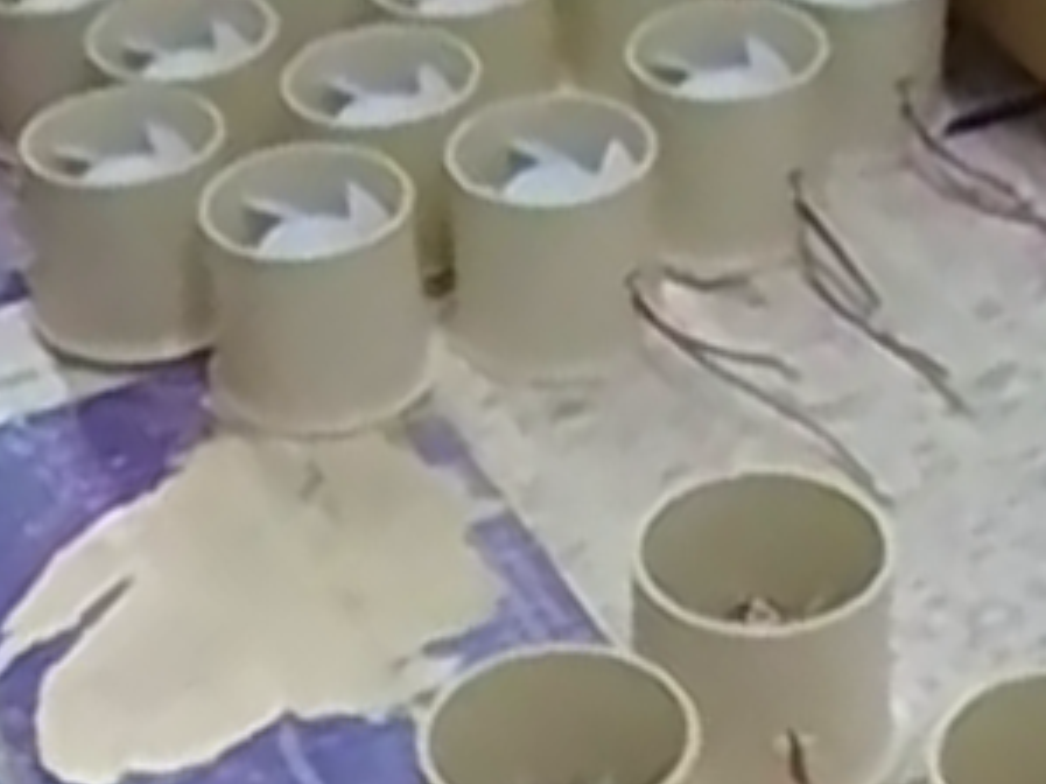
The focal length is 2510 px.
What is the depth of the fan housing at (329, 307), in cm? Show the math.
Endpoints: (314, 141), (314, 435)
Physical size ≈ 7.2 cm
Size in the image = 435 - 141 = 294 px
Distance = focal length · physical size / size in the image = 2510 · 7.2 / 294 = 61.5 cm
